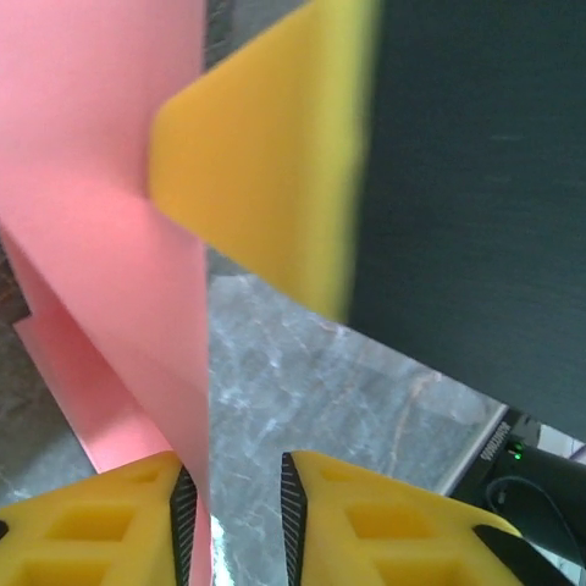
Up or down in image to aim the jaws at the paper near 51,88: up
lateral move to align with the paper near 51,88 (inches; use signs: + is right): -1.3
